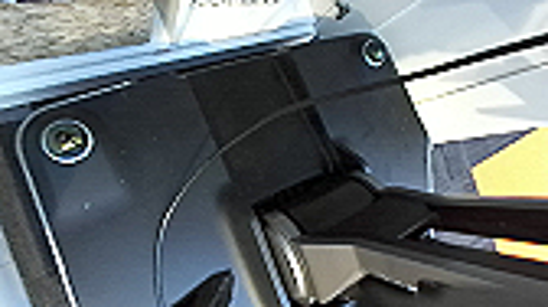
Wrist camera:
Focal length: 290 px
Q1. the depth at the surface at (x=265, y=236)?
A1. I'd estimate 15.2 in.

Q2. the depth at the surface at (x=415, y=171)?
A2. I'd estimate 22.2 in.

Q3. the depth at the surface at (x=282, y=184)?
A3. I'd estimate 18.9 in.

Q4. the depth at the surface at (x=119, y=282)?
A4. I'd estimate 13.8 in.

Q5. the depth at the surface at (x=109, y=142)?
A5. I'd estimate 14.9 in.

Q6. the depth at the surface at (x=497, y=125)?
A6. I'd estimate 22.4 in.

